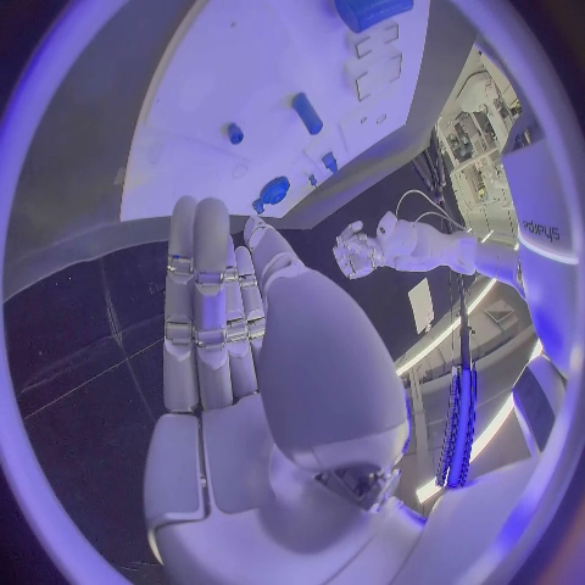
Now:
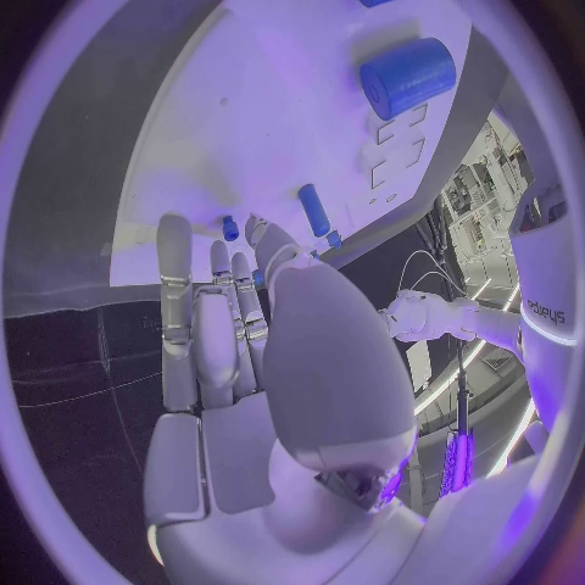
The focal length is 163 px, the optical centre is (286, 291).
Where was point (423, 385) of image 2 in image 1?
[426, 328]
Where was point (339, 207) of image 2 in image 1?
[331, 125]
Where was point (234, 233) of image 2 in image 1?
[238, 134]
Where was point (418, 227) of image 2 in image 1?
[416, 165]
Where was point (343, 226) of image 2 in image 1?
[337, 148]
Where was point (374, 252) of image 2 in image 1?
[373, 191]
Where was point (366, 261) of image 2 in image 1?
[365, 199]
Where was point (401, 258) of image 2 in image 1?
[400, 196]
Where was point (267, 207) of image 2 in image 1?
[265, 120]
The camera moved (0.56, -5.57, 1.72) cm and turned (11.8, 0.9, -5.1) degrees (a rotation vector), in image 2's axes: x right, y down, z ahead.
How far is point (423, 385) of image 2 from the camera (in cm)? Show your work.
In image 1: (426, 328)
Lens distortion: too large to triangulate
Depth ≈ 89.9 cm
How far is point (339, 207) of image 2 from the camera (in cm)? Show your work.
In image 1: (331, 125)
Lens distortion: too large to triangulate
Depth ≈ 21.5 cm
